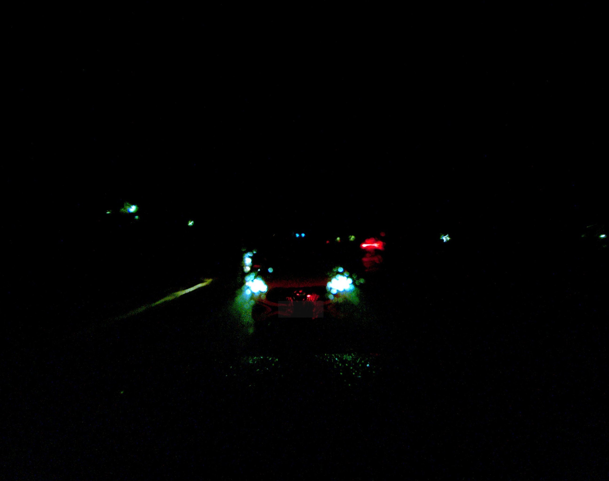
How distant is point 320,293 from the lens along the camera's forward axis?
3318mm

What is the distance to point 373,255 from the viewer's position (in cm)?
1902

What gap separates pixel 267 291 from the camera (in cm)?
343

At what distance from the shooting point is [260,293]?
3.44m

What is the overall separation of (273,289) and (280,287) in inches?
4.4

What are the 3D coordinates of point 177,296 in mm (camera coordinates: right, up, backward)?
(-3906, -1646, -6529)

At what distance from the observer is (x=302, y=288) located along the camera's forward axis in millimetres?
3403

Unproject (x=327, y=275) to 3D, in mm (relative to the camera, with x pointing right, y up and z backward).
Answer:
(403, -595, -3899)

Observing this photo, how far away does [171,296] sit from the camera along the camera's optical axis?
641cm

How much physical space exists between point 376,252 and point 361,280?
1103 cm

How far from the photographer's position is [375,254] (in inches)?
870

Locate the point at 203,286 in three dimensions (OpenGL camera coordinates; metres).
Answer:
(-3.88, -1.66, -8.11)

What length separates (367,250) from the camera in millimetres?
19296

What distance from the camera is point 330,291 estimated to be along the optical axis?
332 centimetres
